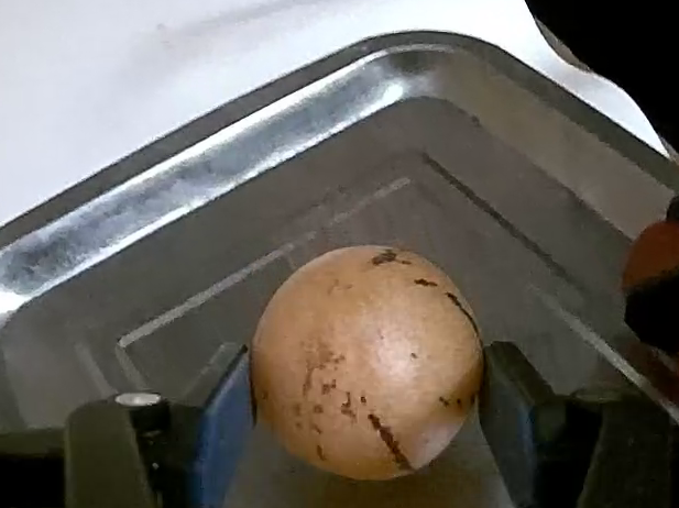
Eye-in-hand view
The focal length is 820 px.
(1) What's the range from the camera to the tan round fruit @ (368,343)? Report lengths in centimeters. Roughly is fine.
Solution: 14cm
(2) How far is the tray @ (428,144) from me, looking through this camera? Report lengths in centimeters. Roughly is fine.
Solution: 26cm
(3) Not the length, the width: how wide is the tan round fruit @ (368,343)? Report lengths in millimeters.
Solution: 42mm
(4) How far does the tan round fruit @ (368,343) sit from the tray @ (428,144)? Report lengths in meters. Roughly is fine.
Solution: 0.12m
